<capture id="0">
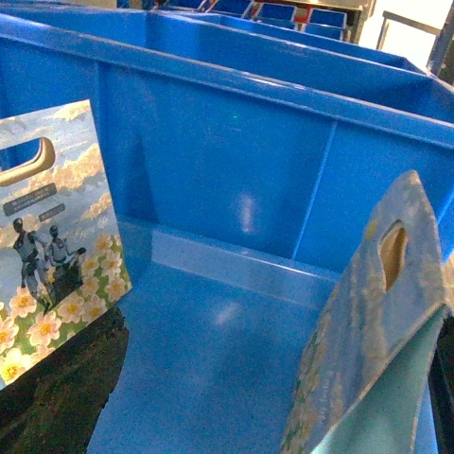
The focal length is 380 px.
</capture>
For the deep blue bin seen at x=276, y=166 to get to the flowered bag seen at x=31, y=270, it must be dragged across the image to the left.
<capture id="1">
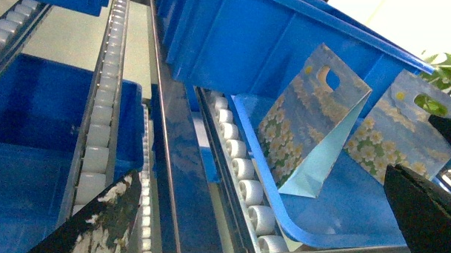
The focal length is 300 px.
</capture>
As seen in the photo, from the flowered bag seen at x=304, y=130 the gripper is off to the left.
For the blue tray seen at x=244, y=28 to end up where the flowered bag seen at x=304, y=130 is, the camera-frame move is 6.9 centimetres right, 13.5 centimetres down and 6.3 centimetres back.
